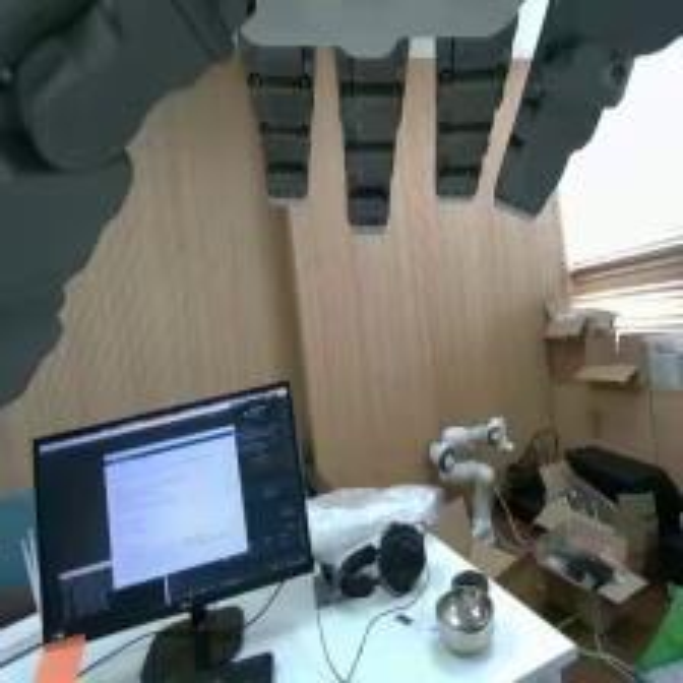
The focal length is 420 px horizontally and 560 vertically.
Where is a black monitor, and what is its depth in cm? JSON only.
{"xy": [147, 516], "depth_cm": 88.6}
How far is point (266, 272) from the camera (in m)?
2.69
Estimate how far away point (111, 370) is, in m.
2.40
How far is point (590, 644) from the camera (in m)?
1.81
